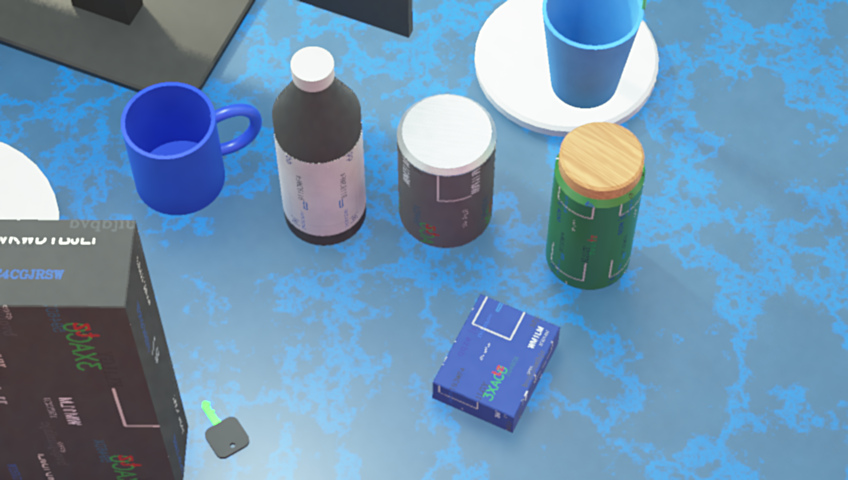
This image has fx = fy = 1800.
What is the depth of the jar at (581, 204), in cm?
130.3
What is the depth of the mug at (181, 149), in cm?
144.3
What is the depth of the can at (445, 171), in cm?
135.0
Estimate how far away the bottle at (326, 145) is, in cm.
131.9
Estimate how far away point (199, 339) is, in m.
1.36
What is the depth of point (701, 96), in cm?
148.3
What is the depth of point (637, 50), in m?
1.49
